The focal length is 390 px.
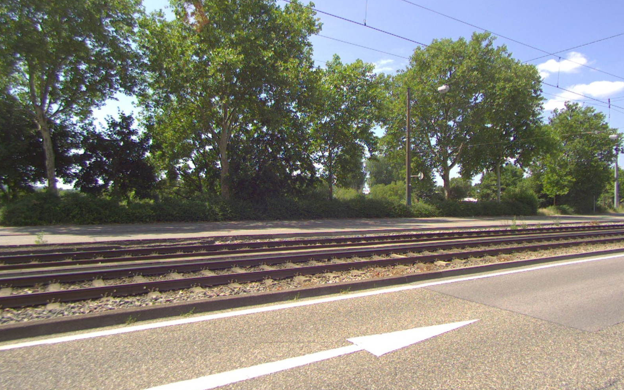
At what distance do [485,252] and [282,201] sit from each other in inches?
713

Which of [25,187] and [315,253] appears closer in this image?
[315,253]

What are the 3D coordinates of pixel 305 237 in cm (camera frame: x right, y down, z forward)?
(-23, 137, 1305)

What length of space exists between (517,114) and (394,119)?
14.9m

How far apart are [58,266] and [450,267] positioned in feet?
25.1

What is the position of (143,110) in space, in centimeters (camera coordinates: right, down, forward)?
(-1181, -568, 2658)

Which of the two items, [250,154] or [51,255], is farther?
[250,154]

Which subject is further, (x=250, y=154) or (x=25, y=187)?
(x=250, y=154)

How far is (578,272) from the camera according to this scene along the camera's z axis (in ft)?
26.7

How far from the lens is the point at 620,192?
8263cm

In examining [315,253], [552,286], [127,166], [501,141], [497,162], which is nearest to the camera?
[552,286]

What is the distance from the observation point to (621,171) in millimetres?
82807

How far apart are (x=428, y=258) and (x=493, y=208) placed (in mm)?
37625

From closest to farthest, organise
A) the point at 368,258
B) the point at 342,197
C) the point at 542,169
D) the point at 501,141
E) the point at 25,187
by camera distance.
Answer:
the point at 368,258 < the point at 25,187 < the point at 342,197 < the point at 501,141 < the point at 542,169

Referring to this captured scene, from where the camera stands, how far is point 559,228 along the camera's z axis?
1961cm

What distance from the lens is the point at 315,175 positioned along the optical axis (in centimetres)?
3593

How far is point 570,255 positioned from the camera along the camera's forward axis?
34.1 feet

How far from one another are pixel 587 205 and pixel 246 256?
64.4m

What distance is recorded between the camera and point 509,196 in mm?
48557

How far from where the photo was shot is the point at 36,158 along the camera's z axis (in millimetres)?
21915

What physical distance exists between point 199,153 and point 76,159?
18919 millimetres

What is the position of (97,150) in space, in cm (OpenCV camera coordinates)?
(-1291, -256, 2270)

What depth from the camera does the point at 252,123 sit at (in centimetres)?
3920
